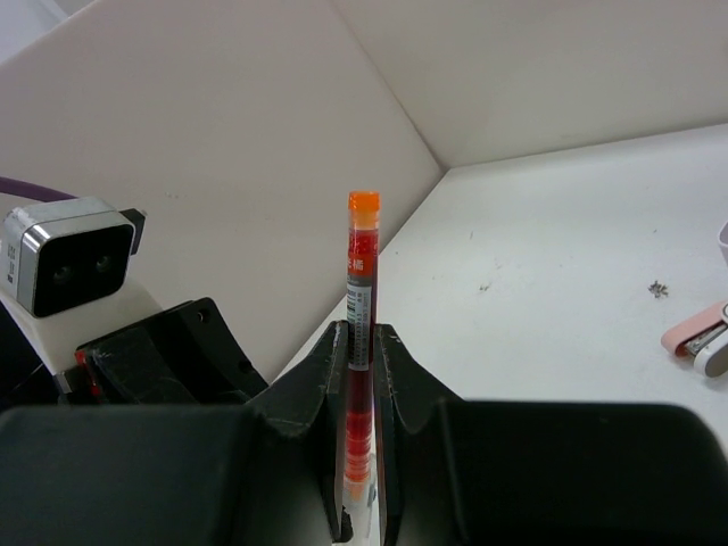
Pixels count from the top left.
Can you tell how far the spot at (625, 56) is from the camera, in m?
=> Approx. 0.535 metres.
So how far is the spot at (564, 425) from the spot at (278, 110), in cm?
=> Approx. 76.9 centimetres.
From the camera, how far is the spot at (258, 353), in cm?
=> Approx. 75.7 centimetres.
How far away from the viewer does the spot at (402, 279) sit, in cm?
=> Approx. 72.2 centimetres.
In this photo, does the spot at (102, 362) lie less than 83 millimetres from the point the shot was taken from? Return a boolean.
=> False
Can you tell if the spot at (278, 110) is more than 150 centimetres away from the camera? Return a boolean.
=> False
